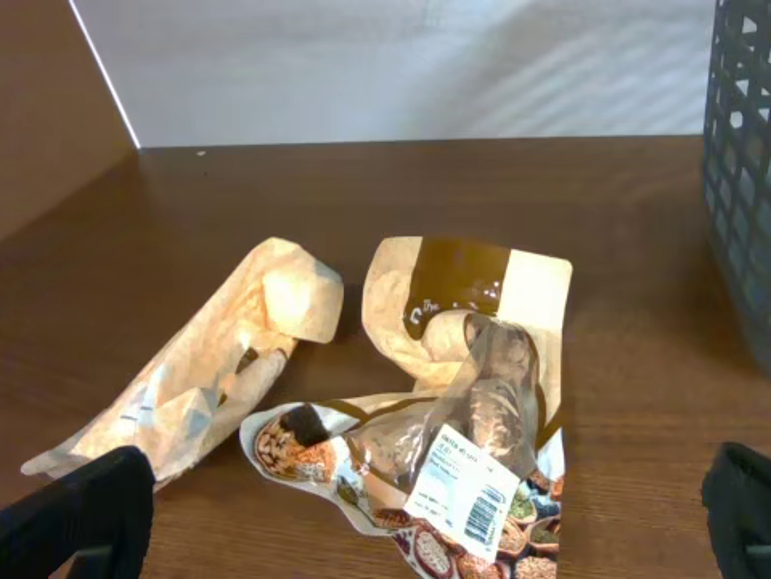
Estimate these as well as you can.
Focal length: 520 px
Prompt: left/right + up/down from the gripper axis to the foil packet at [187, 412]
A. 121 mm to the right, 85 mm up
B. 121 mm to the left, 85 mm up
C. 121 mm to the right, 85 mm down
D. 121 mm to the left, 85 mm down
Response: D

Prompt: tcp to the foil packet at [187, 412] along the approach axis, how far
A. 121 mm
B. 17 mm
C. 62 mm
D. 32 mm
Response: A

